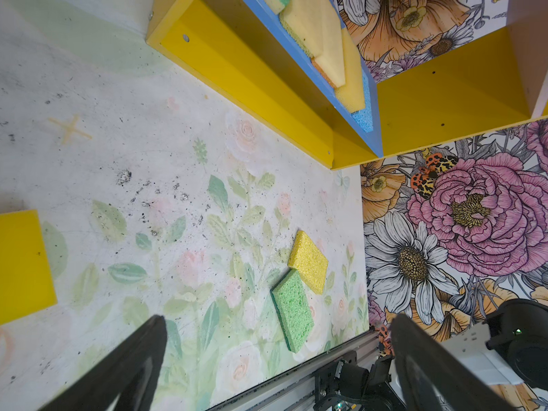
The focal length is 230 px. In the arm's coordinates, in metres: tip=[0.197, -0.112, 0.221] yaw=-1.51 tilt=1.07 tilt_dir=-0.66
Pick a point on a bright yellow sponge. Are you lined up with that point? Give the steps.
Bright yellow sponge: pixel (330, 64)
Spot straight below the gripper: (108, 292)
Error right in the image ≈ 0.176 m
Error up in the image ≈ 0.278 m
Image right, in the arm's axes = (cos(yaw), sin(yaw)) = (cos(-1.51), sin(-1.51)) = (0.061, -0.998)
Image up, in the arm's axes = (-sin(yaw), cos(yaw)) = (0.998, 0.061)
Move = error right × image right + error up × image up = 0.176 × (0.061, -0.998) + 0.278 × (0.998, 0.061) = (0.288, -0.159) m
Goal = tip + move = (0.197, -0.112) + (0.288, -0.159) = (0.485, -0.271) m
Distance to move = √(0.288² + (-0.159)²) = 0.329 m
Lined up (within 0.02 m)? 0.329 ≥ 0.02, so no
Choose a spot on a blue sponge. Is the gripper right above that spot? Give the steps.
Blue sponge: pixel (362, 116)
Spot straight below the gripper: (108, 292)
Error right in the image ≈ 0.312 m
Error up in the image ≈ 0.272 m
Image right, in the arm's axes = (cos(yaw), sin(yaw)) = (cos(-1.51), sin(-1.51)) = (0.061, -0.998)
Image up, in the arm's axes = (-sin(yaw), cos(yaw)) = (0.998, 0.061)
Move = error right × image right + error up × image up = 0.312 × (0.061, -0.998) + 0.272 × (0.998, 0.061) = (0.290, -0.295) m
Goal = tip + move = (0.197, -0.112) + (0.290, -0.295) = (0.487, -0.407) m
Distance to move = √(0.290² + (-0.295)²) = 0.414 m
Lined up (within 0.02 m)? 0.414 ≥ 0.02, so no
